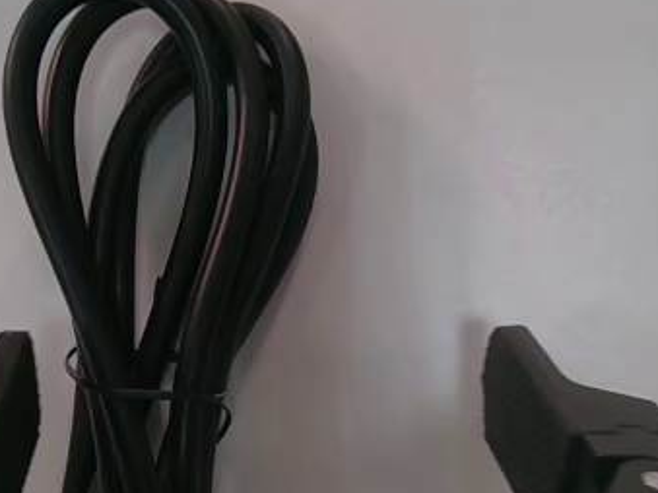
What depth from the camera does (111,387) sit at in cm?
15.5

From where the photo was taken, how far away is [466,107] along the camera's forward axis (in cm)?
18.2

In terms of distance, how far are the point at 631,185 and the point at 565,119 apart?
0.061 feet

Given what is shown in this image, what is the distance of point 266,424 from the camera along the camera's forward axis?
0.18 meters

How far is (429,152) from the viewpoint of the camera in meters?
0.18

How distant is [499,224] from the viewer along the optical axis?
0.18m

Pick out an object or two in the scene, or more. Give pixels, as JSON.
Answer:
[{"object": "power cord", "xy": [169, 338]}]

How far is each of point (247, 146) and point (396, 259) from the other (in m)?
0.04

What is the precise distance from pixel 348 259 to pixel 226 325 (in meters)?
0.03

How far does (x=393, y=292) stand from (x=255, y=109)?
4.9cm

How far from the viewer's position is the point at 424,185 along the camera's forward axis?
0.598 feet

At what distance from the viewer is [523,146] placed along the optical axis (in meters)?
0.18

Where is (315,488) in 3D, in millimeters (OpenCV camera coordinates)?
(-3, 53, 181)

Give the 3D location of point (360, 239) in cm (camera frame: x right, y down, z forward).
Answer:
(0.6, -0.1, 18.2)

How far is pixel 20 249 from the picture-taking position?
0.603ft
